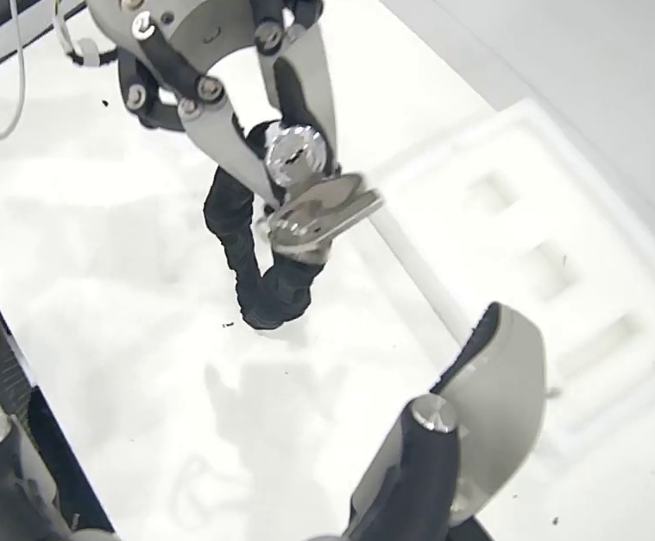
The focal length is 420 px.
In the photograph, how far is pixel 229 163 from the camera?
0.16 m

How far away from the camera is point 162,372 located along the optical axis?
40.1 centimetres

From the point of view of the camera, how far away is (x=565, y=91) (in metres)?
1.32

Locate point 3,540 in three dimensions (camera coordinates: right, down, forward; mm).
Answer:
(-50, 43, 51)

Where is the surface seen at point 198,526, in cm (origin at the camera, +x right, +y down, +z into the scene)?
(-12.3, 25.1, 36.7)

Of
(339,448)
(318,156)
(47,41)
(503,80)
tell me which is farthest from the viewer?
(503,80)

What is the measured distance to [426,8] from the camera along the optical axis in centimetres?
136.8

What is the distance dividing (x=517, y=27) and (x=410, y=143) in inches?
44.96

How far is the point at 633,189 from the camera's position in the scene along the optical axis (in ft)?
4.11

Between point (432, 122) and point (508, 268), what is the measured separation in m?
0.19

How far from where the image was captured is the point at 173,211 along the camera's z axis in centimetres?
45.0

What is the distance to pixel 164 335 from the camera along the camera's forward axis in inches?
16.20

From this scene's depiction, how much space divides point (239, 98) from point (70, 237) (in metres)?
0.27

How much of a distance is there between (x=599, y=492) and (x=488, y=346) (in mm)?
442

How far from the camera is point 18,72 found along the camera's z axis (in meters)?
0.48

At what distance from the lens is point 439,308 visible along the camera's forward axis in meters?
0.45

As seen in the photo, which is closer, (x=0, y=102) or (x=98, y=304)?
(x=98, y=304)

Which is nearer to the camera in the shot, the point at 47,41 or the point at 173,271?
the point at 173,271

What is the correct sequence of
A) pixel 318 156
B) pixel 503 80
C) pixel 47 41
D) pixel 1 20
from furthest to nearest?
pixel 503 80
pixel 1 20
pixel 47 41
pixel 318 156

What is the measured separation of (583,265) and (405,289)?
0.17 metres

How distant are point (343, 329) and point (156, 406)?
0.21m

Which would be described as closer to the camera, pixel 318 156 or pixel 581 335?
pixel 318 156

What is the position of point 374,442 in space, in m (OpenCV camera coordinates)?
(0.043, 0.168, 0.412)
